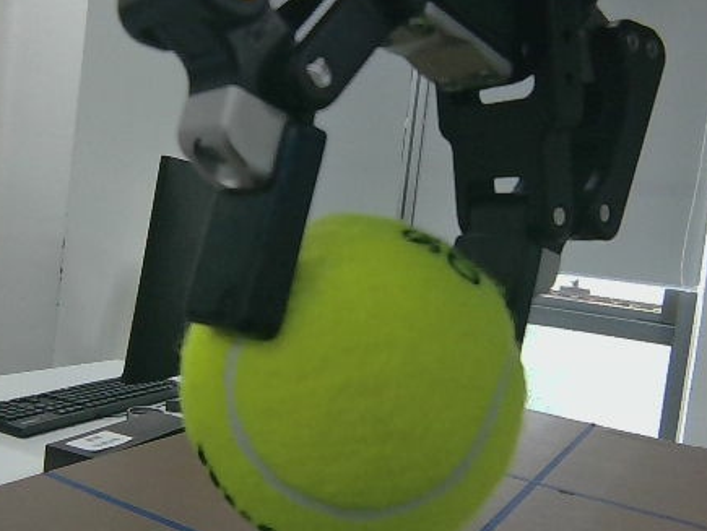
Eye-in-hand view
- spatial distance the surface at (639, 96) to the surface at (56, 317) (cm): 232.1
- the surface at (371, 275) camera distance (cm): 14.4
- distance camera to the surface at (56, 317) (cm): 228.9
